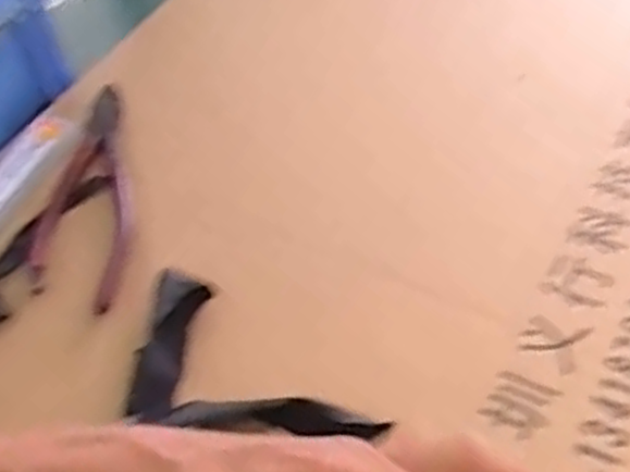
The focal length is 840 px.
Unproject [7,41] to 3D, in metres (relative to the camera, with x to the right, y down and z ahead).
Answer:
(-0.181, -0.114, 0.502)

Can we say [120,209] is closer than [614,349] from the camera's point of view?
No

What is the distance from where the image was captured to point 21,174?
1.586 ft

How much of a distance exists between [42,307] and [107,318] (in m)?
0.035

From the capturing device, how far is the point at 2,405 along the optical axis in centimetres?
40.0

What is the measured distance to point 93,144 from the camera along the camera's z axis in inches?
19.71

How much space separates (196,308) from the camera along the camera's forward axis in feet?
1.350

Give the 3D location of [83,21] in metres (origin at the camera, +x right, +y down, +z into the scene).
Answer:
(-0.186, -0.173, 0.685)

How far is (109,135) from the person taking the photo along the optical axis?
508mm

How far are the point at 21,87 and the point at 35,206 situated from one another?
0.095m

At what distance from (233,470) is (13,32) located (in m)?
0.361

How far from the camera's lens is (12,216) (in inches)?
18.38

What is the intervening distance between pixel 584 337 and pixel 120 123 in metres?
0.297

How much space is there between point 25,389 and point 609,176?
12.51 inches

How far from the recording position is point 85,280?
438 millimetres

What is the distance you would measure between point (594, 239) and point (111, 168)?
273 mm

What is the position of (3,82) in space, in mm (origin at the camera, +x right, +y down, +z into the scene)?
(-185, -92, 508)

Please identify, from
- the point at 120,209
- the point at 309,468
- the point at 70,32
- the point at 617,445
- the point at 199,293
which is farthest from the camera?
the point at 70,32

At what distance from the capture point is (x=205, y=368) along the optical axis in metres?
0.410

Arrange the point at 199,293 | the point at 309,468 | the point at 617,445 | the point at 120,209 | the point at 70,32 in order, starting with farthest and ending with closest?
1. the point at 70,32
2. the point at 120,209
3. the point at 199,293
4. the point at 617,445
5. the point at 309,468

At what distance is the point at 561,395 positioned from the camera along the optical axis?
14.57 inches

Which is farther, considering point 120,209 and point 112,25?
point 112,25

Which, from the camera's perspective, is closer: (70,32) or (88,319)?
(88,319)
